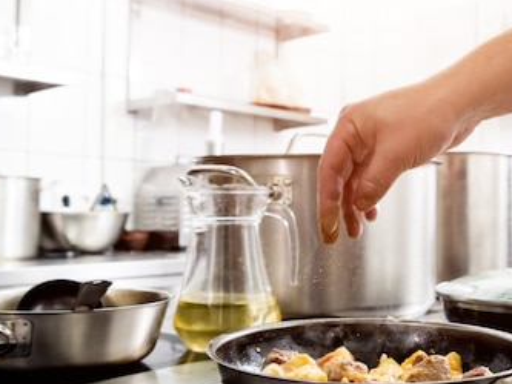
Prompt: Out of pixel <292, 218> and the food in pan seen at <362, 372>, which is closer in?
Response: the food in pan seen at <362, 372>

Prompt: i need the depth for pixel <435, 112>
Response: 81.4 cm

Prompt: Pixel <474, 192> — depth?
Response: 138.9 cm

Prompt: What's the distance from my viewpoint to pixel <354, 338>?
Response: 86.9 cm

